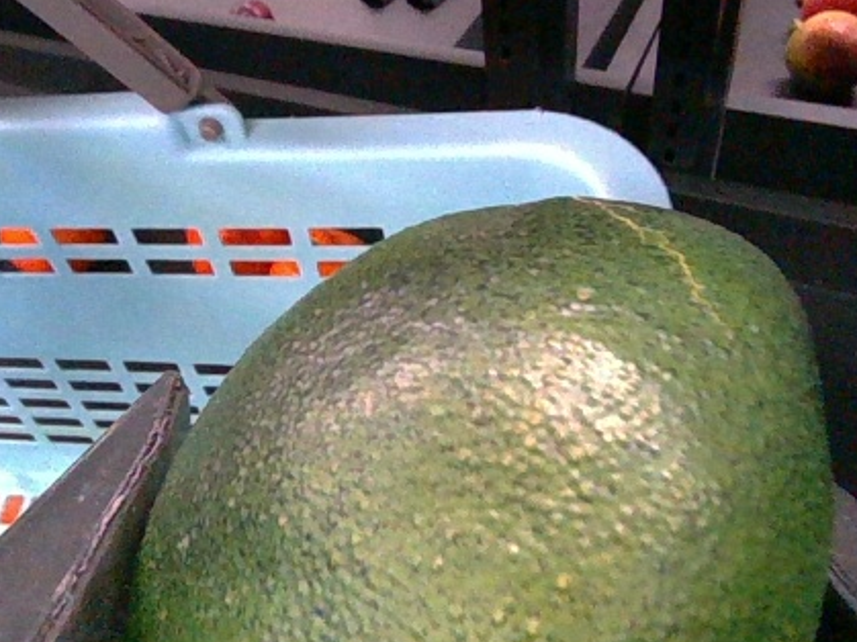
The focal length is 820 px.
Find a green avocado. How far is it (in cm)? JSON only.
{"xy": [504, 467], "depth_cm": 5.9}
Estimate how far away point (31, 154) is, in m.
0.245
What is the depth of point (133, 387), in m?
0.326
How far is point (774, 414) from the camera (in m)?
0.063
